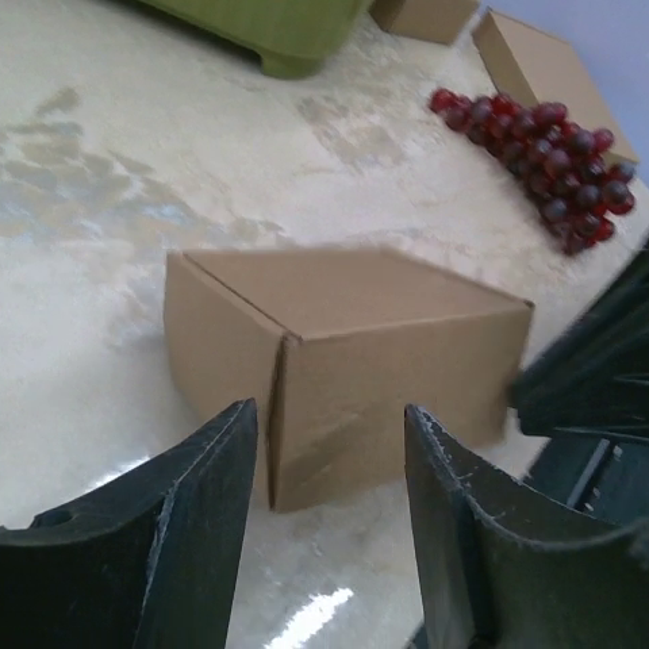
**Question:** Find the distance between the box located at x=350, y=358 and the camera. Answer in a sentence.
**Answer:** The image puts the box located at x=350, y=358 at a depth of 6.3 in.

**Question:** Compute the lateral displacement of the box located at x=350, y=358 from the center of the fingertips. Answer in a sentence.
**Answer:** The left/right gap between the gripper fingers and the box located at x=350, y=358 measures 0.2 in right.

